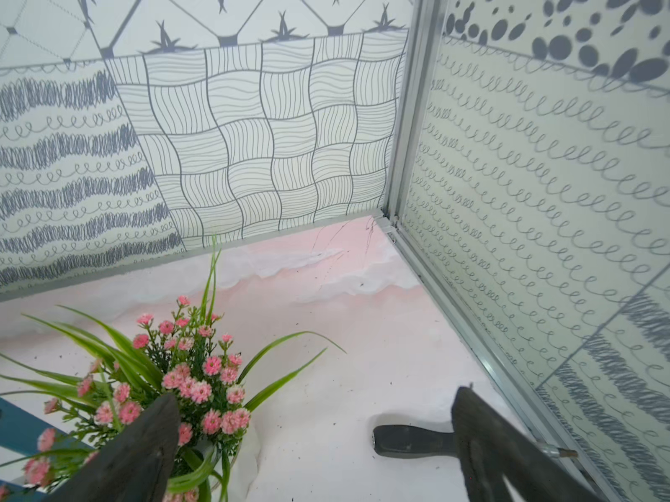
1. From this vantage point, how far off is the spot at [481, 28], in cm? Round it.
That's 33 centimetres.
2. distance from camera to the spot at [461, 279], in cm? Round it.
I'd estimate 45 centimetres.
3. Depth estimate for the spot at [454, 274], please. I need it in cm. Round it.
Its depth is about 47 centimetres.
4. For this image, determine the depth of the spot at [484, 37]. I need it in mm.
Looks like 327 millimetres.
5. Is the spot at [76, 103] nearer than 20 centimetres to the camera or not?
no
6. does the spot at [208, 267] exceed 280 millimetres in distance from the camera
yes
